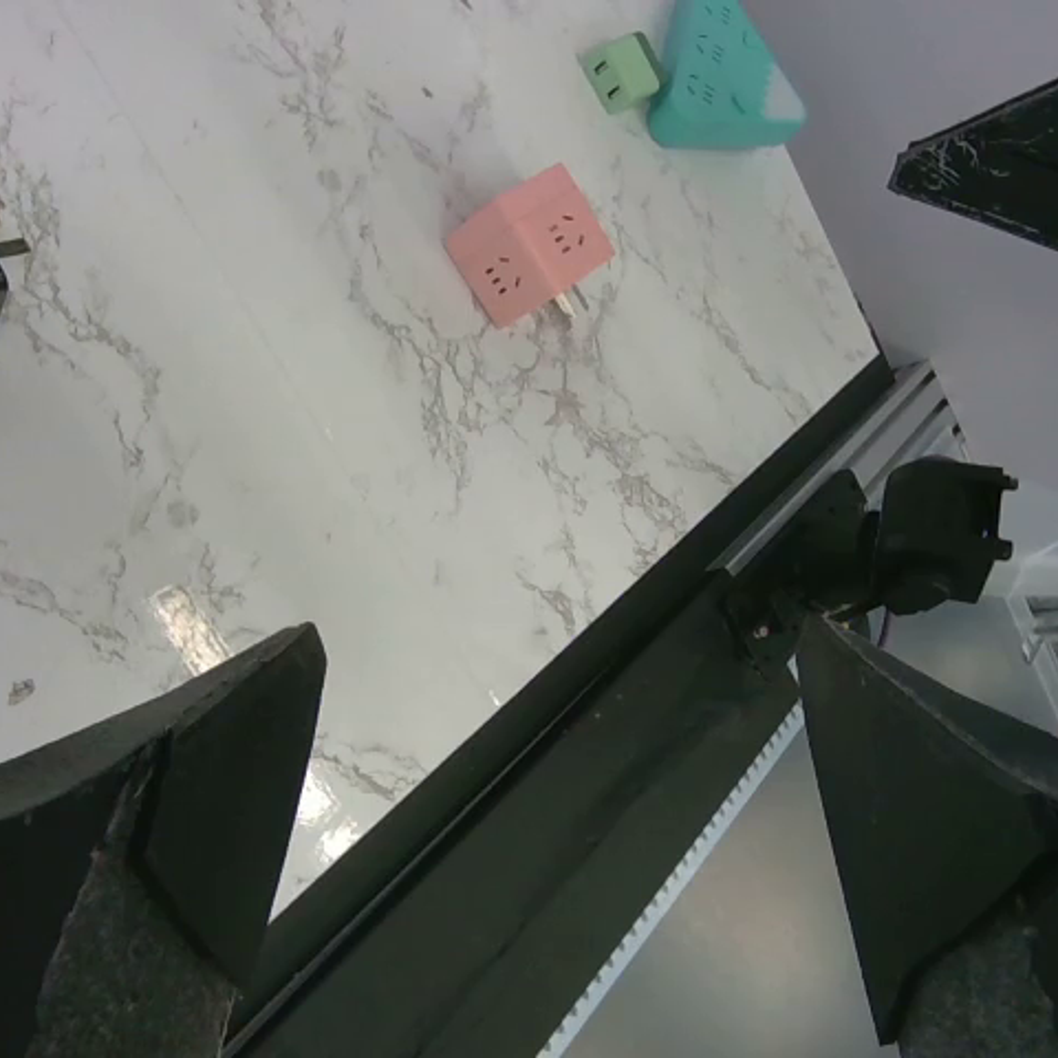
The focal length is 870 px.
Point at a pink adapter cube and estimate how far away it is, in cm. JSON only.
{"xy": [536, 241], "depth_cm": 45.1}
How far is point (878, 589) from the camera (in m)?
0.553
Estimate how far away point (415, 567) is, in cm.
44.2
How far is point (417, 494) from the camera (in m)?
0.449
